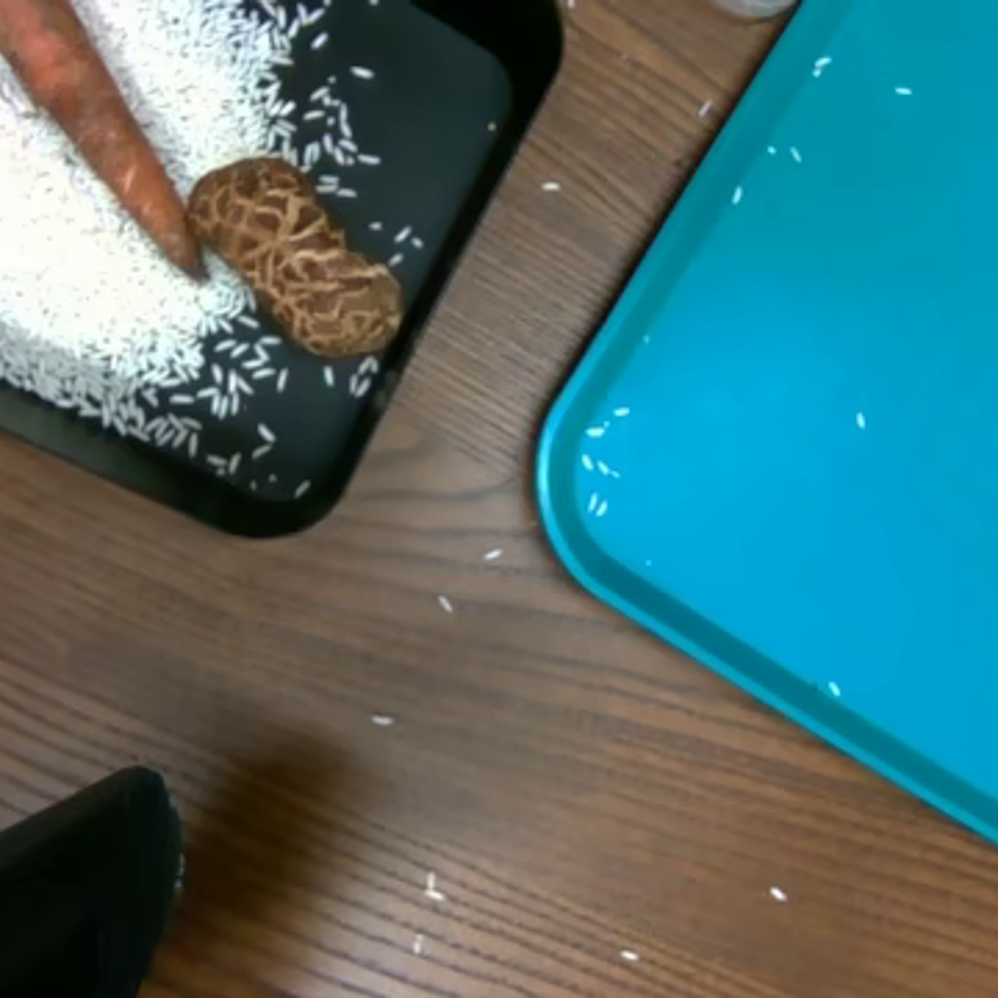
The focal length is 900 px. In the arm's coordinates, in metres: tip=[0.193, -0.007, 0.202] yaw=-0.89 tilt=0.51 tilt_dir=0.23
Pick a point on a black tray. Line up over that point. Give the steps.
Black tray: pixel (456, 54)
Where the gripper would land: (457, 598)
Error right in the image ~ -0.002 m
Error up in the image ~ 0.180 m
Image right, in the arm's axes = (cos(yaw), sin(yaw)) = (cos(-0.89), sin(-0.89)) = (0.629, -0.777)
Image up, in the arm's axes = (-sin(yaw), cos(yaw)) = (0.777, 0.629)
Move = error right * image right + error up * image up = -0.002 * (0.629, -0.777) + 0.180 * (0.777, 0.629) = (0.139, 0.115) m
Target = tip + move = (0.193, -0.007) + (0.139, 0.115) = (0.332, 0.108) m
Distance to move = sqrt(0.139**2 + 0.115**2) = 0.180 m
Lined up before the move (within 0.02 m)? 0.180 >= 0.02, so no
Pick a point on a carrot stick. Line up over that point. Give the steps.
Carrot stick: pixel (62, 95)
Where the gripper would land: (457, 598)
Error right in the image ~ -0.113 m
Error up in the image ~ 0.147 m
Image right, in the arm's axes = (cos(yaw), sin(yaw)) = (cos(-0.89), sin(-0.89)) = (0.629, -0.777)
Image up, in the arm's axes = (-sin(yaw), cos(yaw)) = (0.777, 0.629)
Move = error right * image right + error up * image up = -0.113 * (0.629, -0.777) + 0.147 * (0.777, 0.629) = (0.043, 0.180) m
Target = tip + move = (0.193, -0.007) + (0.043, 0.180) = (0.236, 0.173) m
Distance to move = sqrt(0.043**2 + 0.180**2) = 0.185 m
Lined up before the move (within 0.02 m)? 0.185 >= 0.02, so no
